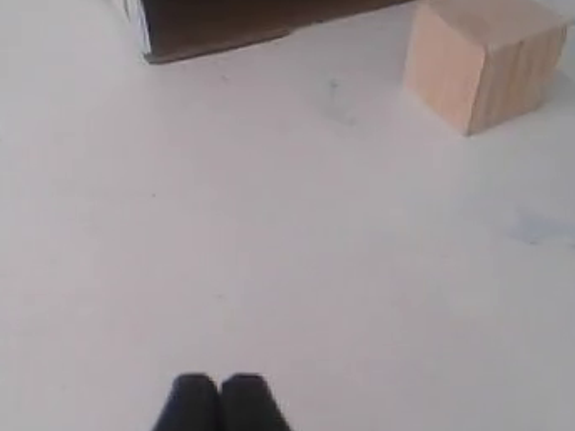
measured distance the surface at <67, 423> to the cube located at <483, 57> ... 290mm
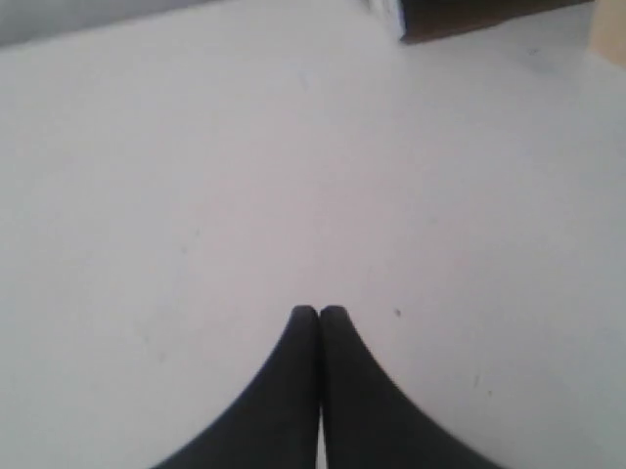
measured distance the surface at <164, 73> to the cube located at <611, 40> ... 420mm
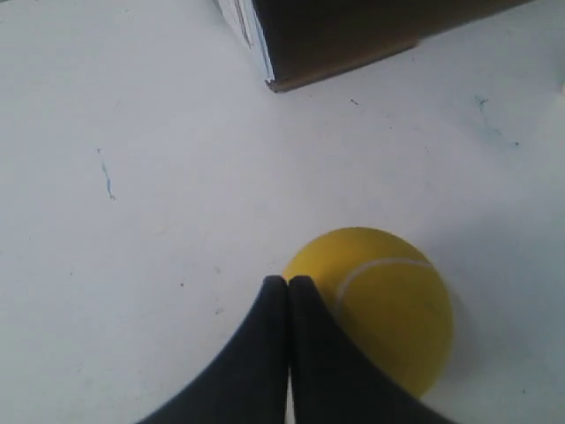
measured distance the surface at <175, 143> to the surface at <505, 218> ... 187mm
